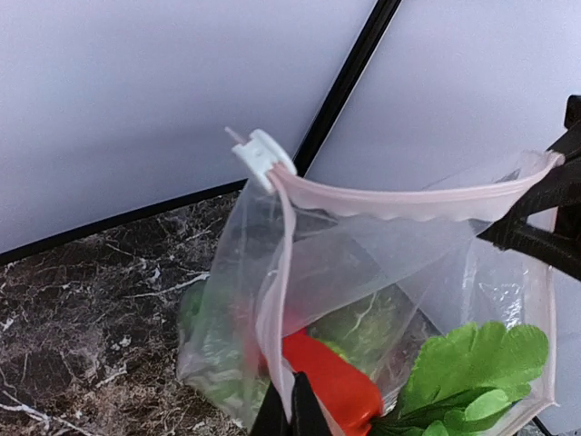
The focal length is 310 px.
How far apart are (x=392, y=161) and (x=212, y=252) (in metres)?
0.387

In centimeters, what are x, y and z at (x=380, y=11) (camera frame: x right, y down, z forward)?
(18.5, -39.2, 47.8)

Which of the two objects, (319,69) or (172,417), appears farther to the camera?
(319,69)

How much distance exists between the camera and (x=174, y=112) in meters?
0.399

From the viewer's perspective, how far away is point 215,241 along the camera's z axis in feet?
1.586

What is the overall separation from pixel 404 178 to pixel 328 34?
0.309m

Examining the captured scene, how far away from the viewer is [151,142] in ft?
1.334

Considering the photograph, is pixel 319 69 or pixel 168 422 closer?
pixel 168 422

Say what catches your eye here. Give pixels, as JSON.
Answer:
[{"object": "zipper", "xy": [400, 202]}]

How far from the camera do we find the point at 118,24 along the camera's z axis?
0.254 meters

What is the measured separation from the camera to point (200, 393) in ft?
1.039

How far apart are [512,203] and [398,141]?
0.524 meters

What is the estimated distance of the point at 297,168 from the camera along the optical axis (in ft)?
2.395

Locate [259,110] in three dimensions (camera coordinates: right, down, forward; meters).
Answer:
(-0.040, -0.187, 0.513)

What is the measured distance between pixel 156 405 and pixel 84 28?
410 mm

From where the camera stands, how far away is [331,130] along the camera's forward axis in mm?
674

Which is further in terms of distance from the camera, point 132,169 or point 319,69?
point 319,69

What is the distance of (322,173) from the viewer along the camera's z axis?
72.8cm
